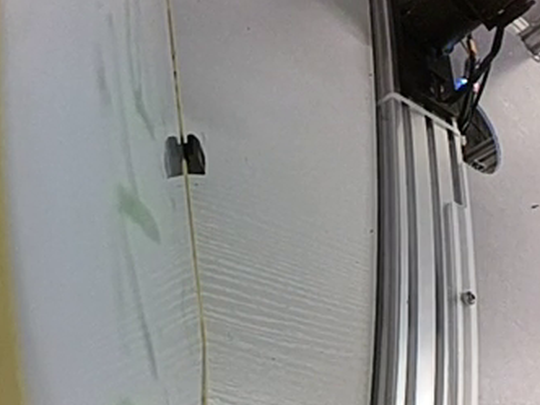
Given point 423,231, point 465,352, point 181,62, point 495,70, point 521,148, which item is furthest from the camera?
point 495,70

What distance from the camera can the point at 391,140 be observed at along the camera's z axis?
0.466 metres

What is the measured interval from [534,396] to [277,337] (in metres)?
0.269

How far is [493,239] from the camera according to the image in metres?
0.476

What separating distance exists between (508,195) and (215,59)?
322 millimetres

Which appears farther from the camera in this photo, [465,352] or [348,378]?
[465,352]

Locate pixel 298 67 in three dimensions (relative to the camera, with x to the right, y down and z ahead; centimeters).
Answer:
(2.4, -10.8, 43.7)

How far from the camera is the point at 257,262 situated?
33.8 centimetres

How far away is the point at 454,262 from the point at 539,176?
0.236 metres

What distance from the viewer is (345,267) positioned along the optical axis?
0.378 meters

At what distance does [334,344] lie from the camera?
0.346 metres

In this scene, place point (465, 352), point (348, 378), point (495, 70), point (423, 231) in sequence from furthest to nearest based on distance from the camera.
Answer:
1. point (495, 70)
2. point (423, 231)
3. point (465, 352)
4. point (348, 378)

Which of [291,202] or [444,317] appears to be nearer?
[291,202]

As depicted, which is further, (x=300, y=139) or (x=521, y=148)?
(x=521, y=148)

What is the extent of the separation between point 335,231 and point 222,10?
192mm

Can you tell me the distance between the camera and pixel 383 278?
0.399 m

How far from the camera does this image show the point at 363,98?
0.467m

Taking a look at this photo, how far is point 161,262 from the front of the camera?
0.291m

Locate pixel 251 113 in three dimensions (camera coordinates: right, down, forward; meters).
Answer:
(-0.013, -0.063, 0.387)

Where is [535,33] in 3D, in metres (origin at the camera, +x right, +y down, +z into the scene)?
(0.390, -0.243, 0.721)

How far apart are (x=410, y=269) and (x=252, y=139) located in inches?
5.88

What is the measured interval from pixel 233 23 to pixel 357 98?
122 mm

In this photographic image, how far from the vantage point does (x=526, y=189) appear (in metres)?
0.552
